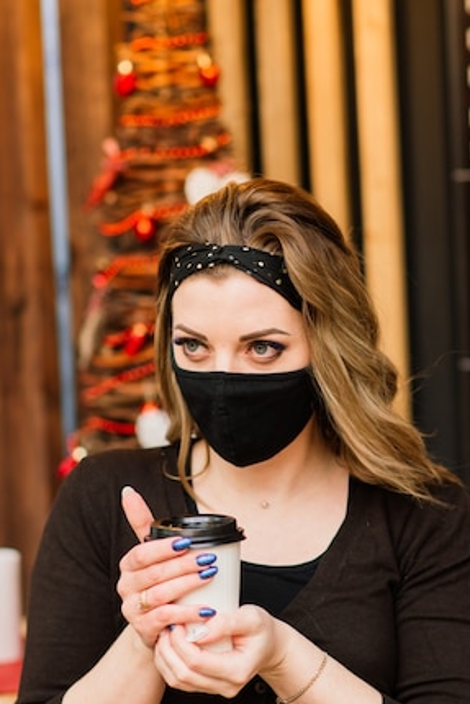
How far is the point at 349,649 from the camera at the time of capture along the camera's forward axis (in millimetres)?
3339

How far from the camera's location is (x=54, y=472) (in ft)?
19.9

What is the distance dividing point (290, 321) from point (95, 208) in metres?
1.94

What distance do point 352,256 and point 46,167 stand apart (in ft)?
8.25

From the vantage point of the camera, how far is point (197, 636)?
287 centimetres

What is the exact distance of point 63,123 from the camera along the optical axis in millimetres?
5961

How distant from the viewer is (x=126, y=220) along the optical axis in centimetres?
496

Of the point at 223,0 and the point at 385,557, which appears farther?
the point at 223,0

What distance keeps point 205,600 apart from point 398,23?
9.17 feet

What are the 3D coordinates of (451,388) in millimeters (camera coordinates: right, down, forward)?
(442, 75, 5408)

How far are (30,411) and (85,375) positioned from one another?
978 millimetres

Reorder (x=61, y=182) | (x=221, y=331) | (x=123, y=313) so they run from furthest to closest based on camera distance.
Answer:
1. (x=61, y=182)
2. (x=123, y=313)
3. (x=221, y=331)

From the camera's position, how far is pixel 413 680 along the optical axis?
3.32 metres

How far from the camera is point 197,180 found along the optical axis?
4673 mm

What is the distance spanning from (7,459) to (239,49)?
3.55 feet

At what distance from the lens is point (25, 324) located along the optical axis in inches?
234

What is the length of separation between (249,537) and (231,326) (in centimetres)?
33

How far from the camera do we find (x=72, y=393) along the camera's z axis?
6175 millimetres

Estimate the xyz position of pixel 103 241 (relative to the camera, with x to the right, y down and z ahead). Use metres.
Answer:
(-0.28, -0.23, 5.60)

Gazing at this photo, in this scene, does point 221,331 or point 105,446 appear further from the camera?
point 105,446

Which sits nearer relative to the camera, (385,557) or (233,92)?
(385,557)

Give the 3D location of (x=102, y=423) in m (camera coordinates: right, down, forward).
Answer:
(-0.25, 0.13, 4.98)

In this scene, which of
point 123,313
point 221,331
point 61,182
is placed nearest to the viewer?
point 221,331
